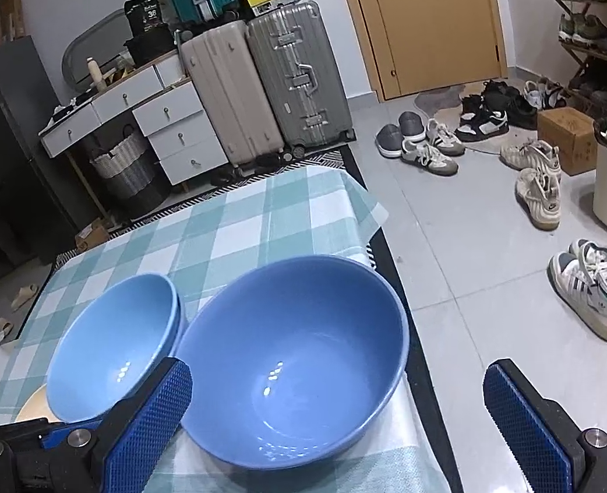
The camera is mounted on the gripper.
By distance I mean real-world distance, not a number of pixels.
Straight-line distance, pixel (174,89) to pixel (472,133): 1.35 m.
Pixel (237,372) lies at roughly 0.27 m from the camera.
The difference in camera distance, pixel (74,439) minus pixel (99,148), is -1.68 m.
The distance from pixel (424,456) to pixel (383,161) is 1.34 m.
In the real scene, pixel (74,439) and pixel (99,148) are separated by 2.12 m, point to point.
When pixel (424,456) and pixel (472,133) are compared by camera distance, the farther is pixel (472,133).
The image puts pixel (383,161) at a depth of 1.43 m.
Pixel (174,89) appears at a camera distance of 1.48 m.
